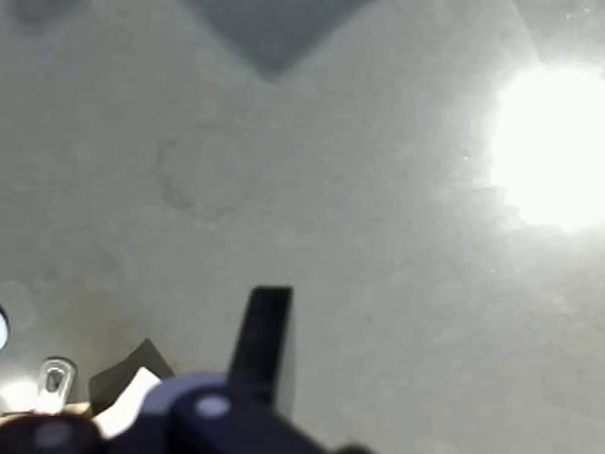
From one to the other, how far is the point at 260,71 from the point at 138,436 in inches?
15.06

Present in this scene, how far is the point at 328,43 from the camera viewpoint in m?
0.472

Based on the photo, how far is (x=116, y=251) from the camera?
1.733 ft

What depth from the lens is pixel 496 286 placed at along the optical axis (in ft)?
1.607

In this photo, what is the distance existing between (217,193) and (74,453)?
40.5 cm

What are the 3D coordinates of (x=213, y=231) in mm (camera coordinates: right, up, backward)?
(-49, -3, -513)

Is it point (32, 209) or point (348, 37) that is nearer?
point (348, 37)

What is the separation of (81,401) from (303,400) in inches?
5.39

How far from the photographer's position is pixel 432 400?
20.32 inches

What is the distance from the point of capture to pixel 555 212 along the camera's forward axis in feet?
1.550

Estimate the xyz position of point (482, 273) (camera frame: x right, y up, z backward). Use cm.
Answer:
(9.9, -2.6, -49.0)

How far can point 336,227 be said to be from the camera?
499mm

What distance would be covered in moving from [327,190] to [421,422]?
14.8 cm

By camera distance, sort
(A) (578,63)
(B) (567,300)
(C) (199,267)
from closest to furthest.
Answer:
(A) (578,63) < (B) (567,300) < (C) (199,267)

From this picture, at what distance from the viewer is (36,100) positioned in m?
0.513

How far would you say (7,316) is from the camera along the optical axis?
553 mm

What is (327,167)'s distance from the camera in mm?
491

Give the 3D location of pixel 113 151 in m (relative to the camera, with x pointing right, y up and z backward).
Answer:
(-0.104, 0.042, -0.512)

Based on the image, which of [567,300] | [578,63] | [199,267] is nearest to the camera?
[578,63]

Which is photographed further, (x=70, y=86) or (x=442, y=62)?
(x=70, y=86)

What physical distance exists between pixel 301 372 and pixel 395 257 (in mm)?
90

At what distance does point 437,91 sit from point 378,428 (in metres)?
0.200

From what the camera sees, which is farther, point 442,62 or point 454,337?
point 454,337
